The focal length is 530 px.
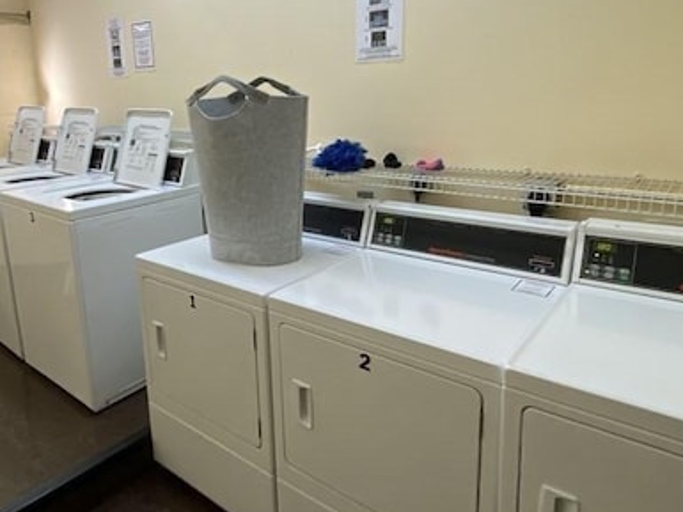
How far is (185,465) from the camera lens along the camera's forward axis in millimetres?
1863

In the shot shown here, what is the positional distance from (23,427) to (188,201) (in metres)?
1.12

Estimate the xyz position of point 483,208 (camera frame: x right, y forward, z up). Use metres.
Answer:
(0.48, 1.89, 0.17)

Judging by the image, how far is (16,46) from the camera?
3571 mm

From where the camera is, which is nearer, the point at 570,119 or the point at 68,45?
the point at 570,119

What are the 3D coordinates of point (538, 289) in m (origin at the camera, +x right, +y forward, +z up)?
(0.50, 1.44, -0.08)

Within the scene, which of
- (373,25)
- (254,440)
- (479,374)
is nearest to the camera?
(479,374)

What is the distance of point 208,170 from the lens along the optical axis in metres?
1.60

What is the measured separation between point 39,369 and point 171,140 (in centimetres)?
123

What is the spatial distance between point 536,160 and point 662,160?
0.34 metres

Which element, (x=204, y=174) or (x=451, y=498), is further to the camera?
(x=204, y=174)

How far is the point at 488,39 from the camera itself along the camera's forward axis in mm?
1737

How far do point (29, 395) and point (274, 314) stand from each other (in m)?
1.55

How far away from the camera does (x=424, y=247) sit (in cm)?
169

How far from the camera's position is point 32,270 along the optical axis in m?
2.22

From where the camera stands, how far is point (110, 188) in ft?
7.92

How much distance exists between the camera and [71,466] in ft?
6.14

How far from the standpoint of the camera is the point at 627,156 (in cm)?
161

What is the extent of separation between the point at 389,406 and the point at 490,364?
280mm

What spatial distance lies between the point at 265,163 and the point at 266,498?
0.98m

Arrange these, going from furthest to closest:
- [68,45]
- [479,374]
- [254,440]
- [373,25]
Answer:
1. [68,45]
2. [373,25]
3. [254,440]
4. [479,374]

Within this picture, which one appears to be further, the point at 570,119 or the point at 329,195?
the point at 329,195

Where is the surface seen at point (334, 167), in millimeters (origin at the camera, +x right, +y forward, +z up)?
(-31, 1911, 326)
